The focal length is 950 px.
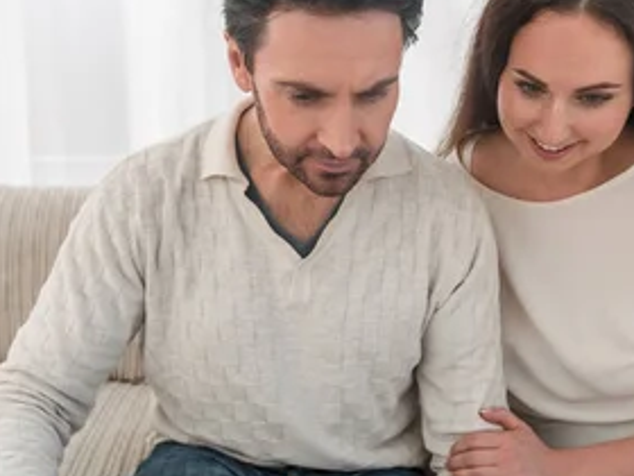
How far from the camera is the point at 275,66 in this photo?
948mm

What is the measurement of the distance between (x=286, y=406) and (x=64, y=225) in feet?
2.31

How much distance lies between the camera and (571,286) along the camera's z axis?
1.17m

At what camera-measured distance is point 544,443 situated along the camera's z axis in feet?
3.95

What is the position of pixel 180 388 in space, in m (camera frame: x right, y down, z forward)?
(-0.16, 0.18, 1.11)

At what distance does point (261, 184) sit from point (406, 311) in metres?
0.22

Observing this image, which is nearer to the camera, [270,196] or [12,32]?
[270,196]

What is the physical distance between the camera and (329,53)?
0.93 m

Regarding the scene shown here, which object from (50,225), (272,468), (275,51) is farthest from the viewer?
(50,225)

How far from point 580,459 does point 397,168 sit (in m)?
0.41

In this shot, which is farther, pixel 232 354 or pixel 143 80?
pixel 143 80

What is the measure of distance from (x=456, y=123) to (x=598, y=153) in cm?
21

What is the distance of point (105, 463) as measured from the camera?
1388 mm

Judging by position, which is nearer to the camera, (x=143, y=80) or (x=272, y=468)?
(x=272, y=468)

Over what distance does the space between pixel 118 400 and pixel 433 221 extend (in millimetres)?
743

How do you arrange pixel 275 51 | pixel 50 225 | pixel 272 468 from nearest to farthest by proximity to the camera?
pixel 275 51 < pixel 272 468 < pixel 50 225

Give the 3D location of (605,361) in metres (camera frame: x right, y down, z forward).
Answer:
(0.36, 0.15, 1.15)

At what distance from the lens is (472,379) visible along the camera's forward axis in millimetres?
1082

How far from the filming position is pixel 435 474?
1.12m

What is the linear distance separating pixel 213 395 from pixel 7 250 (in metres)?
0.69

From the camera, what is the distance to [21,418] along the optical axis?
98 centimetres

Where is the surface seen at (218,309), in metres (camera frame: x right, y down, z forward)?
(-0.11, 0.08, 1.06)

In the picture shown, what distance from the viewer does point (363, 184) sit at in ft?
3.58
